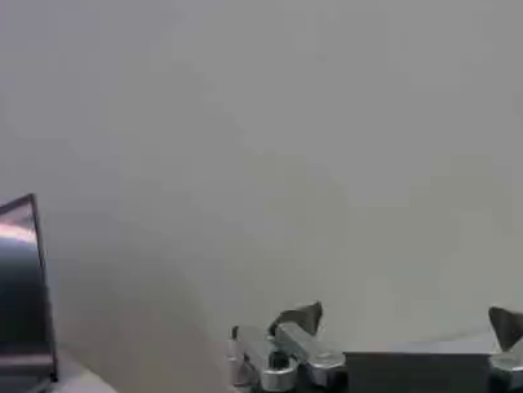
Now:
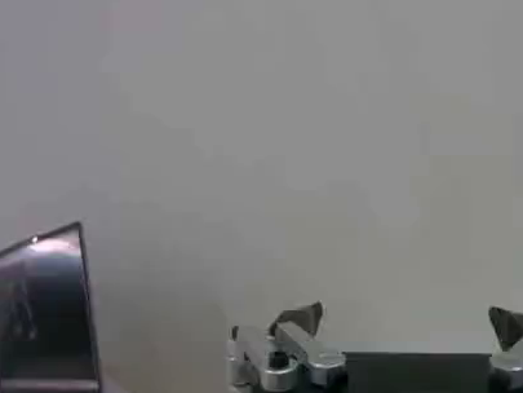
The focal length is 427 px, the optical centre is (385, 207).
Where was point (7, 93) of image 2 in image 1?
out of view
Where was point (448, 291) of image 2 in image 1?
[412, 270]
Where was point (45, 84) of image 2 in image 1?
out of view
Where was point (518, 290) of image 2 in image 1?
[479, 268]
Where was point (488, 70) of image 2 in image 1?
[450, 50]
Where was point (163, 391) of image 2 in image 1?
[127, 371]
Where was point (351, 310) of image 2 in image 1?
[316, 289]
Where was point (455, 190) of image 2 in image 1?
[418, 169]
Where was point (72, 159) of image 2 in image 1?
[30, 134]
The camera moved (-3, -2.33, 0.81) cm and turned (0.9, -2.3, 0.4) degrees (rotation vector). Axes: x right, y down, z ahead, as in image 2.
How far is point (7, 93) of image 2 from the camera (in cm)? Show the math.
Match in image 1: out of view, so can't triangulate
Depth by eye ~ 70.1 cm
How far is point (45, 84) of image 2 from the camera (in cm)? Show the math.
Match in image 1: out of view, so can't triangulate
Depth by eye ~ 69.0 cm
